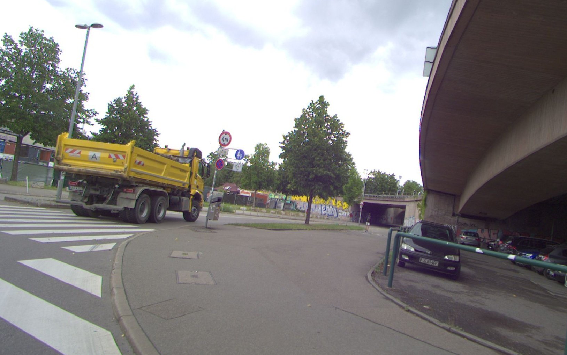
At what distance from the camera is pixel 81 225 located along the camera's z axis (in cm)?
1022

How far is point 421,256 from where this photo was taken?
877 centimetres

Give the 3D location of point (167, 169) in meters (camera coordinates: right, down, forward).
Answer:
(-4.66, -0.30, 14.21)

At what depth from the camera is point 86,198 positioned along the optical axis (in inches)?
487

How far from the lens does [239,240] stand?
413 inches

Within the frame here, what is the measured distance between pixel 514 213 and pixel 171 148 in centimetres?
2950

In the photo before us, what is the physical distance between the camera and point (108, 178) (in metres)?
13.2

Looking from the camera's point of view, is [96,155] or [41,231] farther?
[96,155]

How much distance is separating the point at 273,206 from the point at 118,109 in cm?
3932

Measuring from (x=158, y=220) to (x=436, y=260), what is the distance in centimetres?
1035

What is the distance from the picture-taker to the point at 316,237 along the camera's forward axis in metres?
14.8

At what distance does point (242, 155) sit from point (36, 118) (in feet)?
74.6

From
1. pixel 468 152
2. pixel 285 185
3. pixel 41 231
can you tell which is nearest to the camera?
pixel 41 231

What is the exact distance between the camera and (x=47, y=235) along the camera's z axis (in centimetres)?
779

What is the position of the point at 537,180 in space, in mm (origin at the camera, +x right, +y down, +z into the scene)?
(12693, 144, 16558)

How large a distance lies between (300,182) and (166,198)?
452 inches

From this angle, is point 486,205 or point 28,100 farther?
point 486,205

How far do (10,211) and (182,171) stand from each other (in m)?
6.10

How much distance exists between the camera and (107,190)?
1312 cm

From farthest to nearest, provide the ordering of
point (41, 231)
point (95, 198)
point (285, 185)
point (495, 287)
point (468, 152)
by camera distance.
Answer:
point (285, 185) > point (468, 152) > point (95, 198) > point (495, 287) > point (41, 231)

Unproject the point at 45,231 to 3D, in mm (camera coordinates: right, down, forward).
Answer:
(-5598, 1222, 8381)

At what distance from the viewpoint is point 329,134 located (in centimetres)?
2549

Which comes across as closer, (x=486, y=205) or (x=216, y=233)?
(x=216, y=233)
